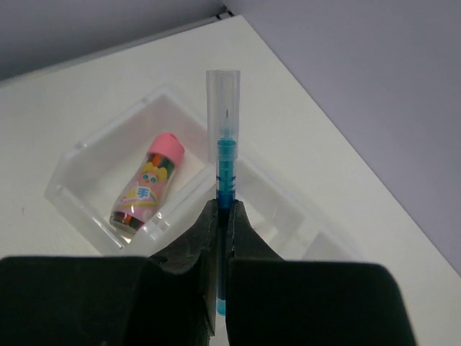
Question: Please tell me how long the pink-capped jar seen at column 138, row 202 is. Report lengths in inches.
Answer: I make the pink-capped jar seen at column 138, row 202 about 4.8 in.

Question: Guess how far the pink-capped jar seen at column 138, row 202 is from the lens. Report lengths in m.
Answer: Roughly 0.307 m from the viewpoint.

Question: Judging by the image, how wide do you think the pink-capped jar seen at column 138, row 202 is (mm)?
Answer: 40 mm or so.

